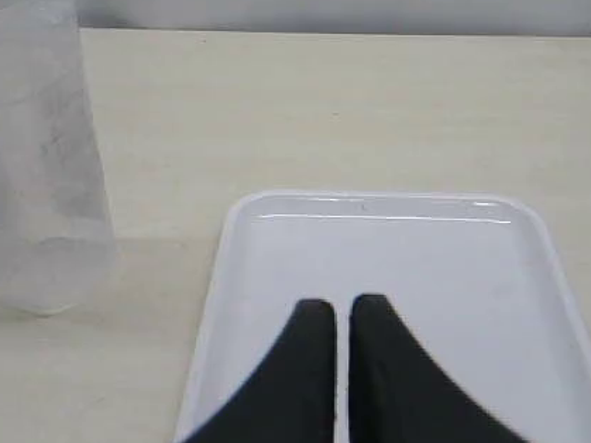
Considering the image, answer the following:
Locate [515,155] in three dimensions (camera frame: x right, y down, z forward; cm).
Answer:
(16.3, -4.9, 50.9)

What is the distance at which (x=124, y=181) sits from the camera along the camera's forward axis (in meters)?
0.483

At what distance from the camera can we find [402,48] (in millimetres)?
659

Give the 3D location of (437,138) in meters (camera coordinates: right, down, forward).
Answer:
(0.109, -0.063, 0.527)

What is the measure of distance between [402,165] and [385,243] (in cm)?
9.1

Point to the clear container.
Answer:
(10, 129)

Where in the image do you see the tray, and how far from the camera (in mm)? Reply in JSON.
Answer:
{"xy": [531, 299], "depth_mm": 389}

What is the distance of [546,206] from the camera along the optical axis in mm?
459

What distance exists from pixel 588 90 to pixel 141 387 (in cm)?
45.1

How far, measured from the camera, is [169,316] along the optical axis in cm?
38.2

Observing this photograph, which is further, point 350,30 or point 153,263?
point 350,30

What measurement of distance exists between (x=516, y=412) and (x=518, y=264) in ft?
0.348

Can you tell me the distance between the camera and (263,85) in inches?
23.50

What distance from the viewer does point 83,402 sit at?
340 mm

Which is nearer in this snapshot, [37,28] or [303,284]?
[37,28]

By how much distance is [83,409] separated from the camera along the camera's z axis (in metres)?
0.337

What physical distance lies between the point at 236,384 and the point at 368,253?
120mm

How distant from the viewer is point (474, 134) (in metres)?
0.532

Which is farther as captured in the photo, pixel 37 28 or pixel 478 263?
pixel 478 263
